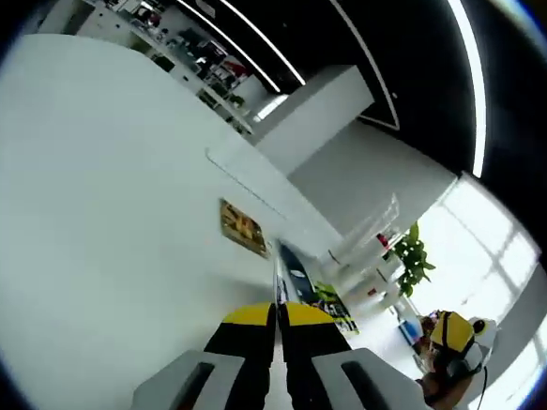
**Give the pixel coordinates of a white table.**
(105, 210)

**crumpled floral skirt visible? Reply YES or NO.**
NO

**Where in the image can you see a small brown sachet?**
(244, 228)

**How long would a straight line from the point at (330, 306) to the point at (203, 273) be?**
17.7 cm

